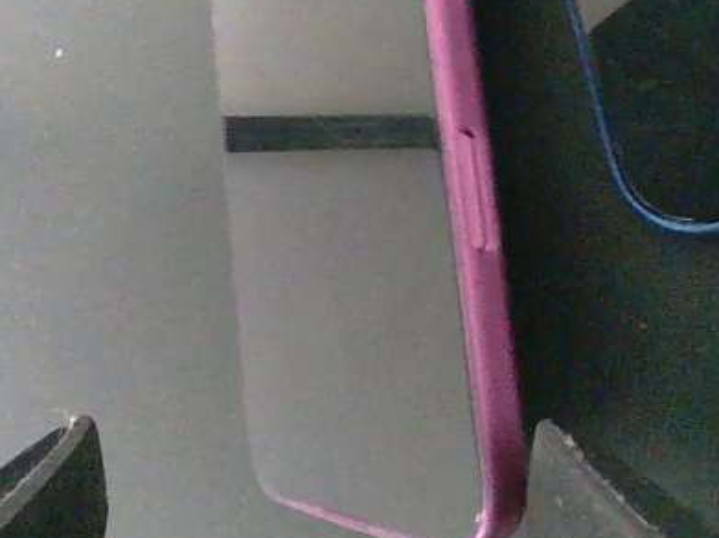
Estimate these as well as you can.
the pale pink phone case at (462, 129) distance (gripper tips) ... 0.05 m
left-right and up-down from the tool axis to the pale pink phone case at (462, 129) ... right 0.02 m, up 0.04 m
